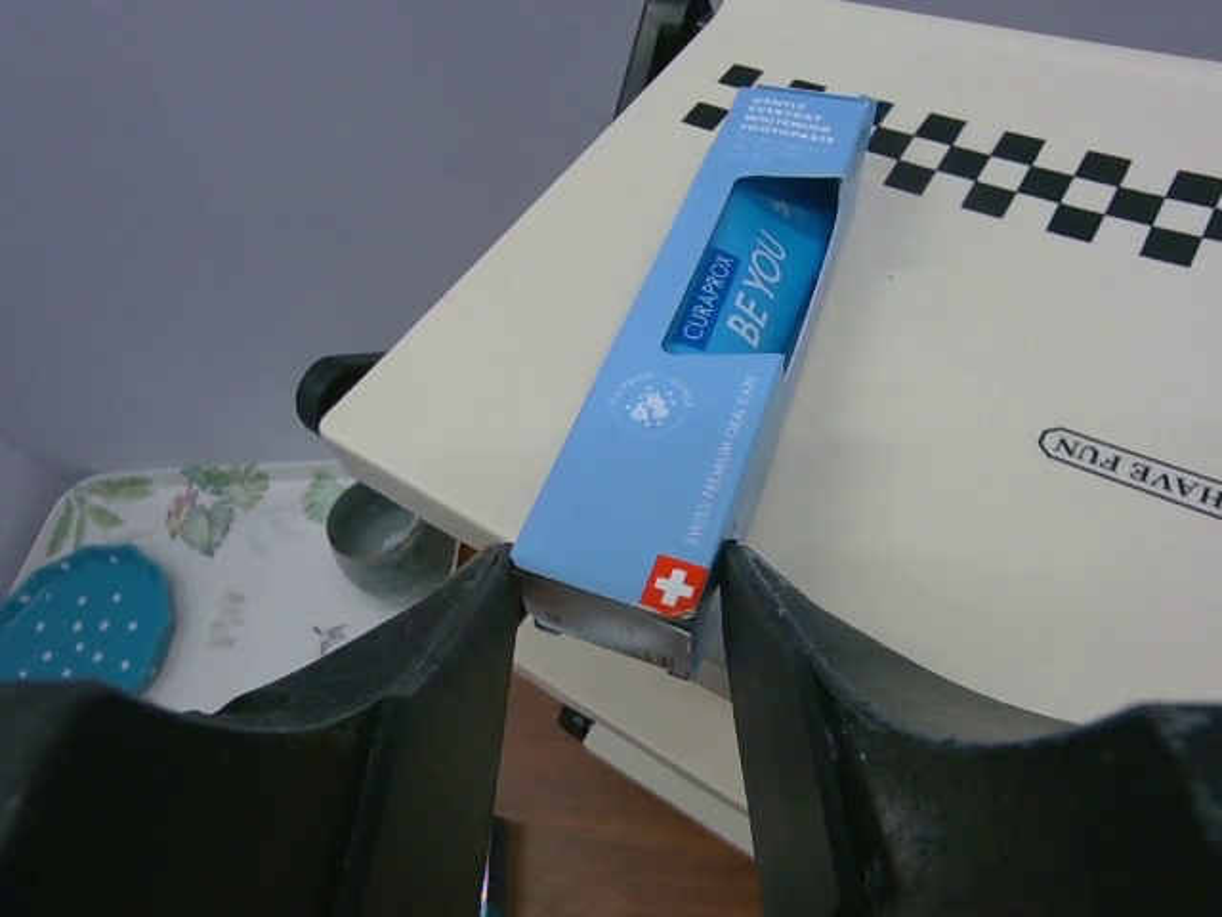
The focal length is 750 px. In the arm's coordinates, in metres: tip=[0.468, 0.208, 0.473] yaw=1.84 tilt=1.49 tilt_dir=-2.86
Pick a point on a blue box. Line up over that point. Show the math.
Blue box: pixel (655, 478)
Going straight down, the gripper lands at: (619, 560)
Error right in the picture ≈ 0.009 m
Error up in the picture ≈ 0.013 m
Picture right, in the arm's axes = (cos(yaw), sin(yaw)) = (cos(1.84), sin(1.84)) = (-0.266, 0.964)
Picture up, in the arm's axes = (-sin(yaw), cos(yaw)) = (-0.964, -0.266)
Move = error right × picture right + error up × picture up = 0.009 × (-0.266, 0.964) + 0.013 × (-0.964, -0.266) = (-0.015, 0.005) m
Target = tip + move = (0.468, 0.208) + (-0.015, 0.005) = (0.453, 0.213) m
Distance to move = √((-0.015)² + 0.005²) = 0.016 m
Already lined up (within 0.02 m)? 0.016 < 0.02, so yes
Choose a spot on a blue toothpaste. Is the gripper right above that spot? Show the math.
Blue toothpaste: pixel (760, 262)
Going straight down, the gripper lands at: (619, 560)
Error right in the picture ≈ 0.036 m
Error up in the picture ≈ 0.080 m
Picture right, in the arm's axes = (cos(yaw), sin(yaw)) = (cos(1.84), sin(1.84)) = (-0.266, 0.964)
Picture up, in the arm's axes = (-sin(yaw), cos(yaw)) = (-0.964, -0.266)
Move = error right × picture right + error up × picture up = 0.036 × (-0.266, 0.964) + 0.080 × (-0.964, -0.266) = (-0.087, 0.013) m
Target = tip + move = (0.468, 0.208) + (-0.087, 0.013) = (0.381, 0.221) m
Distance to move = √((-0.087)² + 0.013²) = 0.088 m
Lined up (within 0.02 m)? 0.088 ≥ 0.02, so no
